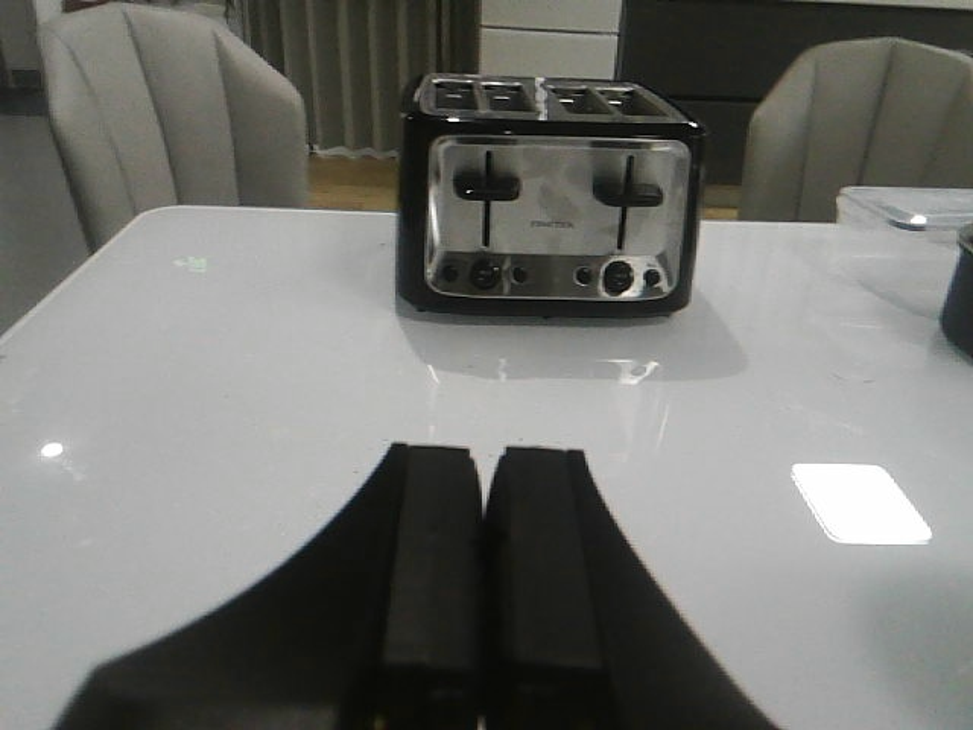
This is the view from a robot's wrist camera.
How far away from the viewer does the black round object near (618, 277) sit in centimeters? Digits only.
64.0
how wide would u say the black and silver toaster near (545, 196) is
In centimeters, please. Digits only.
24.5
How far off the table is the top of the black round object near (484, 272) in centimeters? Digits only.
5.3
